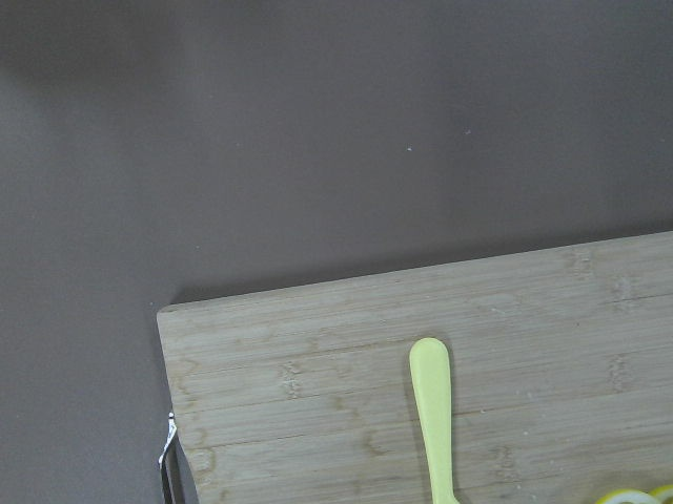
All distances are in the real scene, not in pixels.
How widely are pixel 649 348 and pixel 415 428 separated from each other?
0.14 meters

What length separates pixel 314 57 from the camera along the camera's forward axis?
284mm

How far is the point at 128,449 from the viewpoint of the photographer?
0.30 meters

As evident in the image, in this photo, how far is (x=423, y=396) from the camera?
0.27 m

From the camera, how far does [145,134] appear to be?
0.943 feet

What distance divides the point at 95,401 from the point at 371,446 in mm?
169

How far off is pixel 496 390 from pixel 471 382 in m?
0.01

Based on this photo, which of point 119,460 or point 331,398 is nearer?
point 331,398

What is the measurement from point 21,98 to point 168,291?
14.3 cm

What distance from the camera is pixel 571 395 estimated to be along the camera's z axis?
10.88 inches

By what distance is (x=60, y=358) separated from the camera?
0.971 ft

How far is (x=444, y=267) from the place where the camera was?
0.28 metres

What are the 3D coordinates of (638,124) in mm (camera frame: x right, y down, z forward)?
(177, -76, 284)

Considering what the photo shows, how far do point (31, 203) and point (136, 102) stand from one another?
8.8cm

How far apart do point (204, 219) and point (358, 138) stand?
0.10m

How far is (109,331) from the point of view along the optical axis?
0.966 ft

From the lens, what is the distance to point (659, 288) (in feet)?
0.90

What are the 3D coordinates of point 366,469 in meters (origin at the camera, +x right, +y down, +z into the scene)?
(0.017, 0.124, 0.281)

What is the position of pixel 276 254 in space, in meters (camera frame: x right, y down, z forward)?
(-0.036, 0.000, 0.291)

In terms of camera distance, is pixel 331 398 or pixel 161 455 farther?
pixel 161 455
